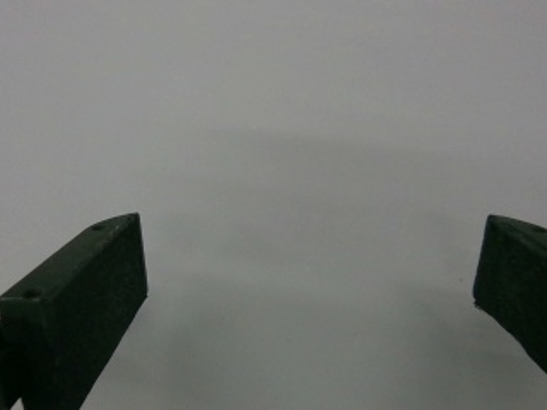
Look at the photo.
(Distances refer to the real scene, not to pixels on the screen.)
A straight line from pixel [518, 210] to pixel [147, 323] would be 5.0 in long.
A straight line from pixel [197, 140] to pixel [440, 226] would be 3.7 in long.
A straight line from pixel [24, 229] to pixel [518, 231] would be 5.6 in long.
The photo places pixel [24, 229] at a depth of 4.9 in.
